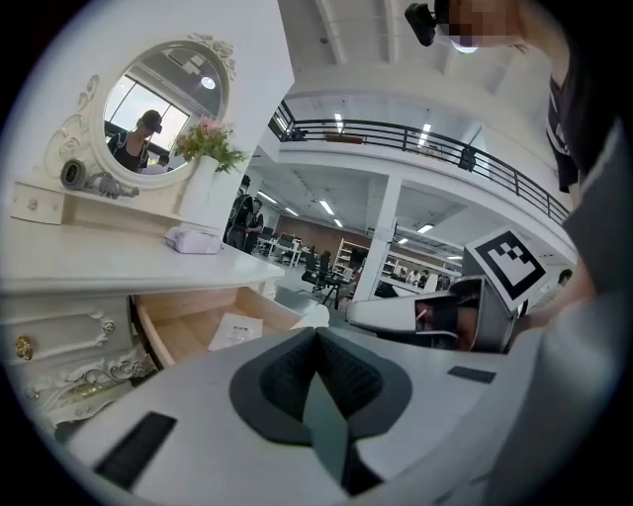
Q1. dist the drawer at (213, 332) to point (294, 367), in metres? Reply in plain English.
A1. I'd say 0.33 m.

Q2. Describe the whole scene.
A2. A white dressing table with a mirror, a vase of flowers and an open wooden drawer stands on the left, with a gripper in the foreground. Behind it is a large, bright indoor space with desks, chairs, people and a railed upper level. Part of a person is visible on the right, near a black-and-white square marker.

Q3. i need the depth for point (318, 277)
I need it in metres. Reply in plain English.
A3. I'd estimate 3.23 m.

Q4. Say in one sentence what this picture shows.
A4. A fisheye view shows a gripper in front of an ornate white dressing table with a pulled-out drawer, inside a big open workspace.

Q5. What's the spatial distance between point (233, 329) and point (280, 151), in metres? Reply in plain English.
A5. Around 3.46 m.

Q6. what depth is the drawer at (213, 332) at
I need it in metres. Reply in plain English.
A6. Maybe 0.28 m.

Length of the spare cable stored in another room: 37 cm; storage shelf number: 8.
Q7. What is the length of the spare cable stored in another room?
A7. 37 cm

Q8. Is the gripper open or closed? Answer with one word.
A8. Closed

